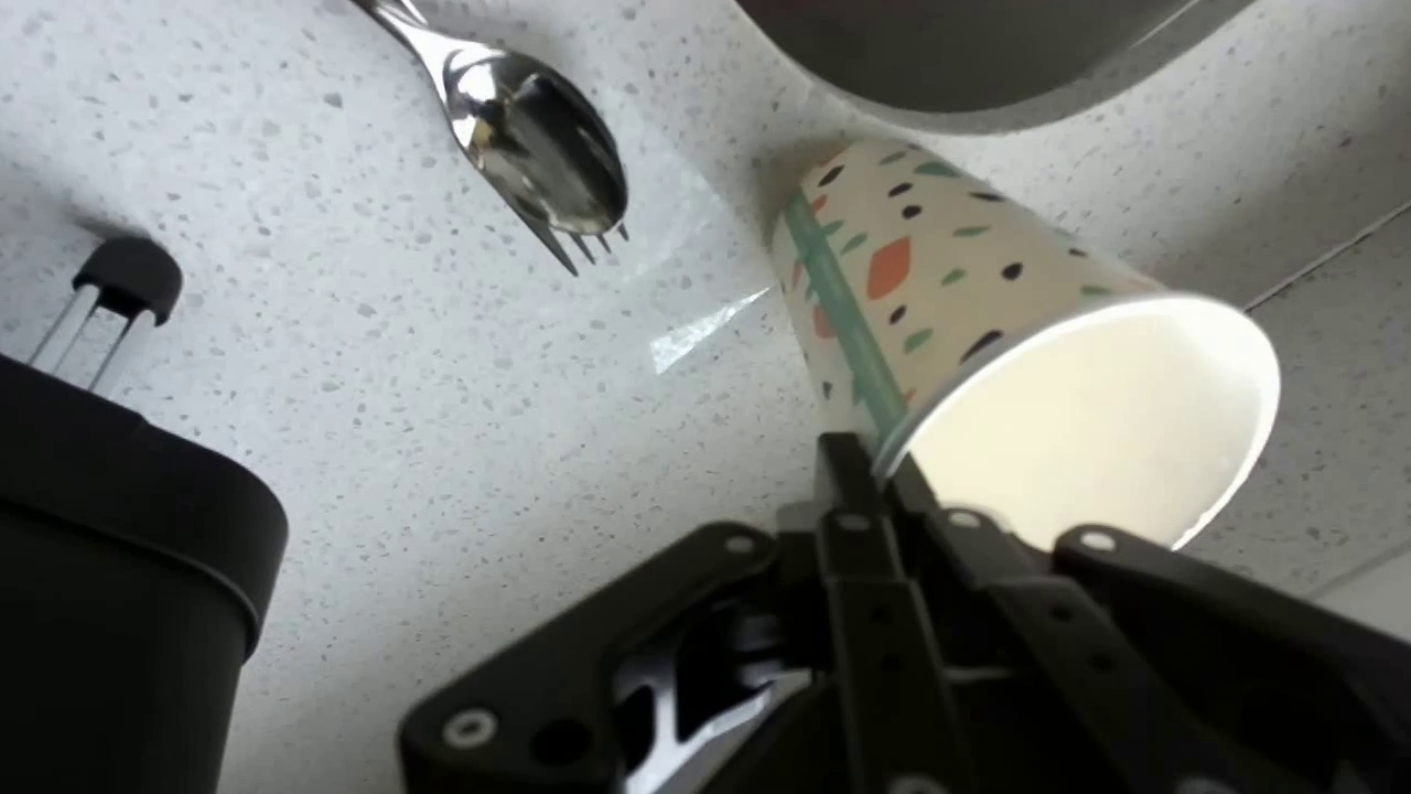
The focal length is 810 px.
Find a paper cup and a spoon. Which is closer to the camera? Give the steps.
Paper cup: pixel (937, 254), depth: about 16.4 cm
Spoon: pixel (551, 145), depth: about 18.6 cm
Compare the depths: 16.4 < 18.6
Closer to the camera: paper cup
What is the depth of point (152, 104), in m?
0.183
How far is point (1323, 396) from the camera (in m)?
0.287
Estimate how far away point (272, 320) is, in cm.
22.5
